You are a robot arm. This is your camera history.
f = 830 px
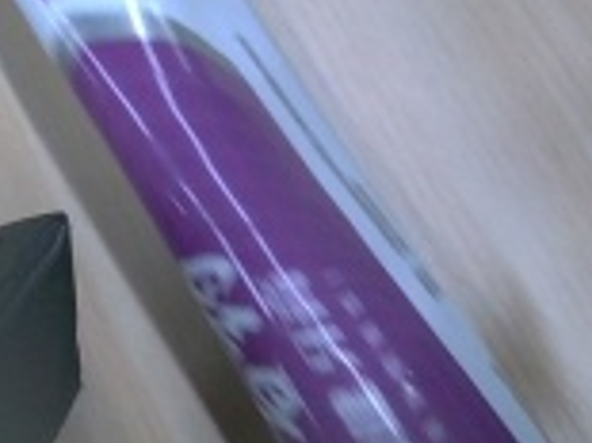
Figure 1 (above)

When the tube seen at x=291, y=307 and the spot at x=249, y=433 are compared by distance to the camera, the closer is the tube seen at x=291, y=307.
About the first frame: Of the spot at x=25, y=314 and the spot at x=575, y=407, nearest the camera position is the spot at x=25, y=314.
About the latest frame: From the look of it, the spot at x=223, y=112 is 11.0 centimetres from the camera.
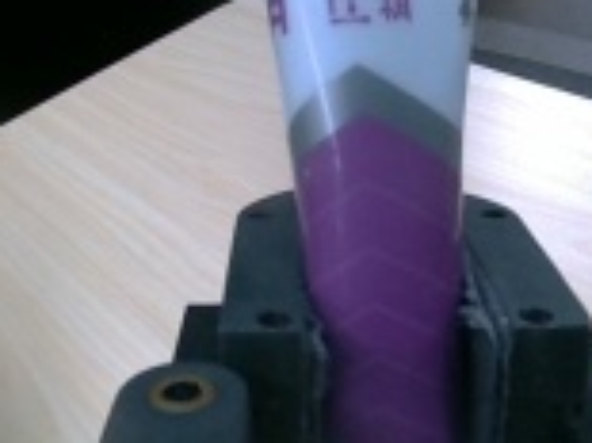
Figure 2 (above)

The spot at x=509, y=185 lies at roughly 44.5 centimetres from the camera.
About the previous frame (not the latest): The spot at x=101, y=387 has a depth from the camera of 12.5 centimetres.
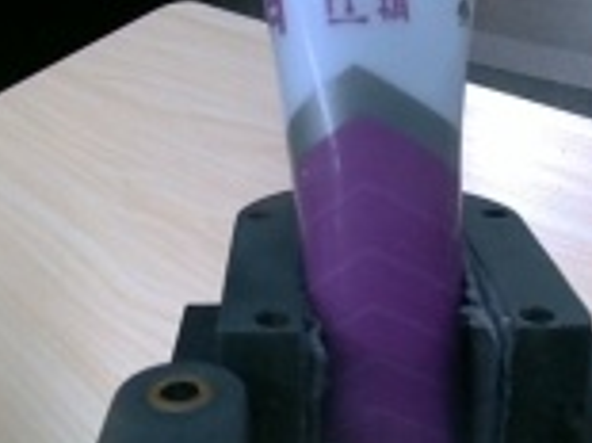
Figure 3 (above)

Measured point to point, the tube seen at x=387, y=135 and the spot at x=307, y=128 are 0.8 centimetres apart.
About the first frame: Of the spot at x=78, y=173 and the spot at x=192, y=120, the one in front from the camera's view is the spot at x=192, y=120.
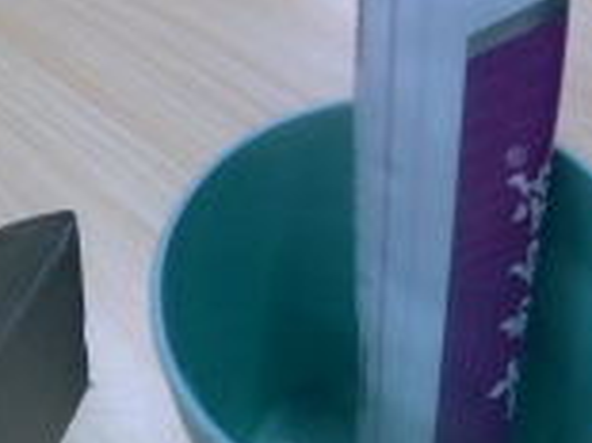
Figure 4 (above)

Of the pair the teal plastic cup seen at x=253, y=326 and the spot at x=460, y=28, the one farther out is the teal plastic cup seen at x=253, y=326.
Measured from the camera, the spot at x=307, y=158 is 17.4 centimetres away.
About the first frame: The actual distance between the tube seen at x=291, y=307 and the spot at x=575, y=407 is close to 5.3 centimetres.
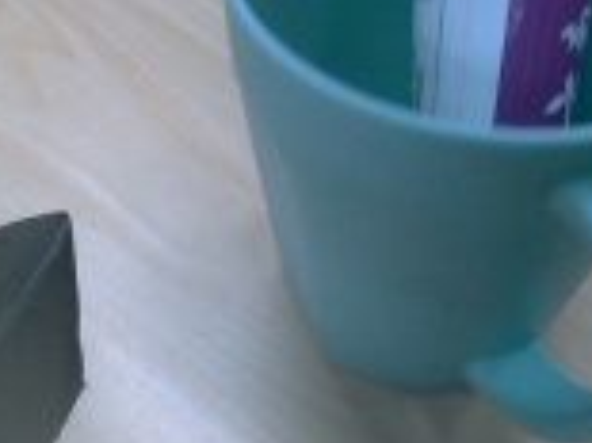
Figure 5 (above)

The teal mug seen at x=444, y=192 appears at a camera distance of 12.6 centimetres.
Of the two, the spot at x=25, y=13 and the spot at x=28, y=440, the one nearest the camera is the spot at x=28, y=440.
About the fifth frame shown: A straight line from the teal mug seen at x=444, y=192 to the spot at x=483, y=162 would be 0.9 centimetres long.
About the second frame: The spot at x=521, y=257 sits 9.0 centimetres from the camera.
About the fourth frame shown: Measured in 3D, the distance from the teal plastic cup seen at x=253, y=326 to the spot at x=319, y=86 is 14.8 centimetres.
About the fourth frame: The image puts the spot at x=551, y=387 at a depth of 17.7 centimetres.
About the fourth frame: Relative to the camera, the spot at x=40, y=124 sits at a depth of 31.1 centimetres.
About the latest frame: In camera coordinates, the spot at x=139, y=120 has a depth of 25.5 centimetres.
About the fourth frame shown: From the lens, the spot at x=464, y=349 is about 14.7 centimetres away.
